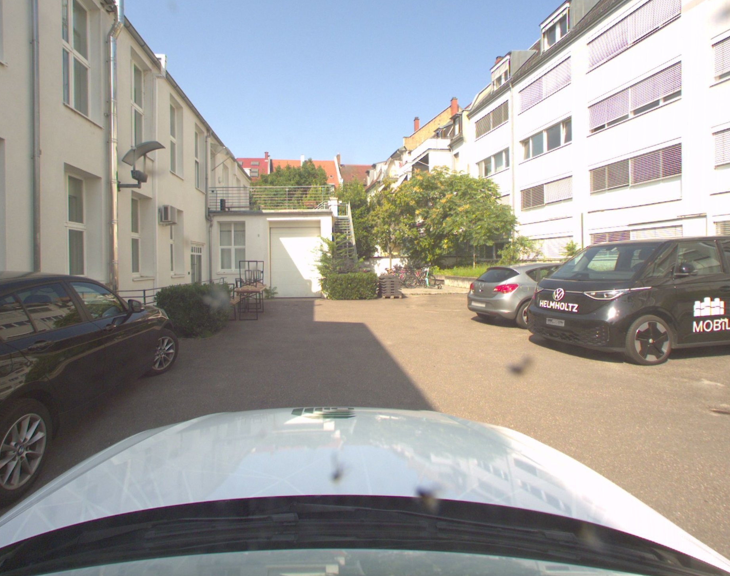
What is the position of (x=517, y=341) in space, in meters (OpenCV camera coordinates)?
(2.80, 0.97, 7.70)

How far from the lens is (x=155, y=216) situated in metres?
10.9

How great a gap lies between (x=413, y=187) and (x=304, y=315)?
16911mm

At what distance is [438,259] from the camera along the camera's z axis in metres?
27.5

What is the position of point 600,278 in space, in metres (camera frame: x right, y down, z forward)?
(3.69, -0.17, 6.62)

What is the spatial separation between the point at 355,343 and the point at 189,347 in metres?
2.98

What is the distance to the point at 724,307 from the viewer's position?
6603 mm

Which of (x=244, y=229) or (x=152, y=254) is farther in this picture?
(x=244, y=229)

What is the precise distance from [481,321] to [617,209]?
12455 millimetres

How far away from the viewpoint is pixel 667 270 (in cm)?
631

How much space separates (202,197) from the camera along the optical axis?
1595 centimetres

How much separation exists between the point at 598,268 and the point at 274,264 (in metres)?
13.9

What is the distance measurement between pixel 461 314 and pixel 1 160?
10.9 meters

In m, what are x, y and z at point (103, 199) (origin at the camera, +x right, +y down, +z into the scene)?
(-6.15, -2.04, 8.21)

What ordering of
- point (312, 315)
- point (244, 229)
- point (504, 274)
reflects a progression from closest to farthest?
point (504, 274)
point (312, 315)
point (244, 229)

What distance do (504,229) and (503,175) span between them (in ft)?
20.6

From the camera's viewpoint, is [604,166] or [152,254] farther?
[604,166]

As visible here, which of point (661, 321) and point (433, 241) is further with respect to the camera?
point (433, 241)

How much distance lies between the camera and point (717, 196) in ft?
48.3

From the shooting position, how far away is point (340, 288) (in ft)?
51.7

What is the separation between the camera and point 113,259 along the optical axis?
8.22 meters

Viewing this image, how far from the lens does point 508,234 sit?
26410mm

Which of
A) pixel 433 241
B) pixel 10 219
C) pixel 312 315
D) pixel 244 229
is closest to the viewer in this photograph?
pixel 10 219
